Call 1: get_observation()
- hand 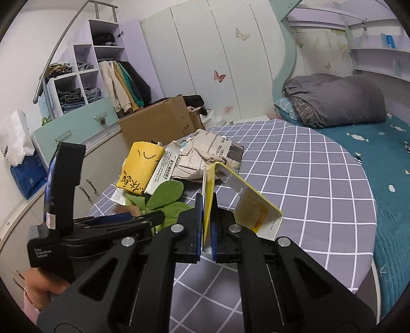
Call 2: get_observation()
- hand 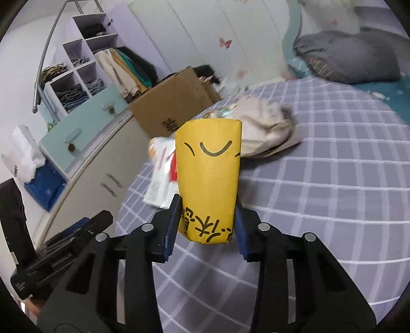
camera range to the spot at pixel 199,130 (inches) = 3.9
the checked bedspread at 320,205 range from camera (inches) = 4.7
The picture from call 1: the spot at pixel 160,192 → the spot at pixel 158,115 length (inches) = 33.5
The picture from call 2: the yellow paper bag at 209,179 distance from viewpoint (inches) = 3.9
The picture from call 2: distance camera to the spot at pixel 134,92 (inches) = 42.8
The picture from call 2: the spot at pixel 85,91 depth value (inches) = 30.7
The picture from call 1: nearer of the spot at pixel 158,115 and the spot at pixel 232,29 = spot at pixel 158,115
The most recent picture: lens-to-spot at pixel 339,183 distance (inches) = 4.7
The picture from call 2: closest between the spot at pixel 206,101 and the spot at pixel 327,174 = spot at pixel 327,174
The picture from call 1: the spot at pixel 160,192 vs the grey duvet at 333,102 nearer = spot at pixel 160,192
